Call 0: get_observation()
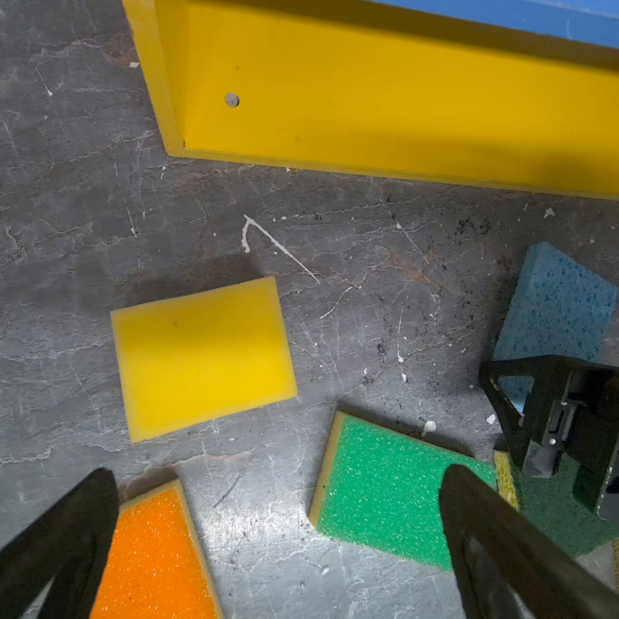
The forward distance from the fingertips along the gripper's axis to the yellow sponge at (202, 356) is 105 millimeters.
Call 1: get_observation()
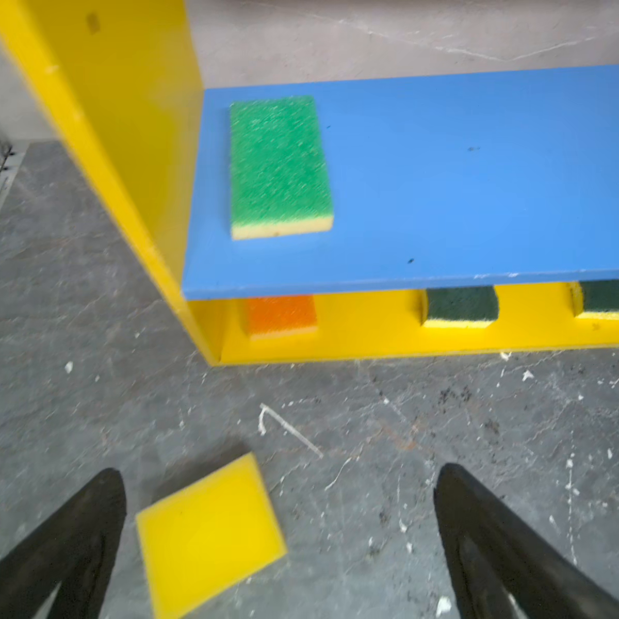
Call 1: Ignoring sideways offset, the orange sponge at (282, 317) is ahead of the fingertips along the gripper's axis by 230 millimeters.
